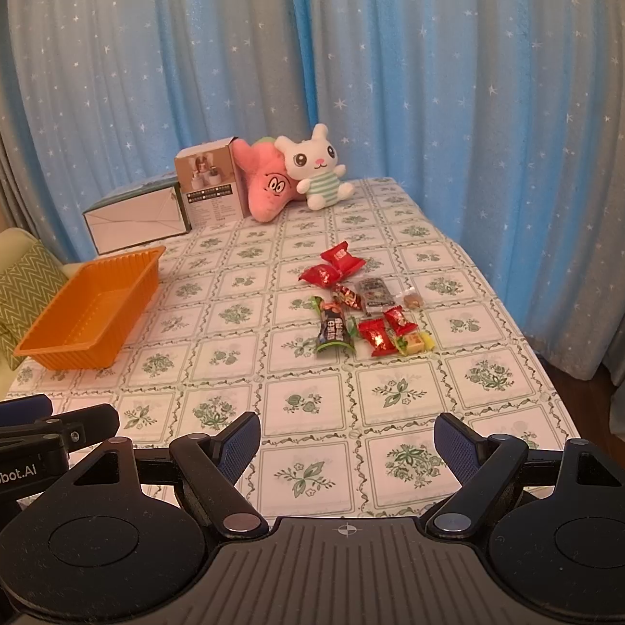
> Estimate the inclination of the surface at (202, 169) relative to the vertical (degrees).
3°
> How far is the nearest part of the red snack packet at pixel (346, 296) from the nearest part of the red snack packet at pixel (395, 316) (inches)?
2 inches
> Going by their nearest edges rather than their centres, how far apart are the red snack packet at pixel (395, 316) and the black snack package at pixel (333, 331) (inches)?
2 inches
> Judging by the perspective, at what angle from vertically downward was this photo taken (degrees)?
53°
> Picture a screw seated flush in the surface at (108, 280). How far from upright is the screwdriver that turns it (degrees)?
77°
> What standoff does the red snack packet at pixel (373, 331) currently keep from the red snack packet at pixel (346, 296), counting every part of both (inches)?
2 inches
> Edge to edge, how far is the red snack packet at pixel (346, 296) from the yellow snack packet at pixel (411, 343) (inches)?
3 inches
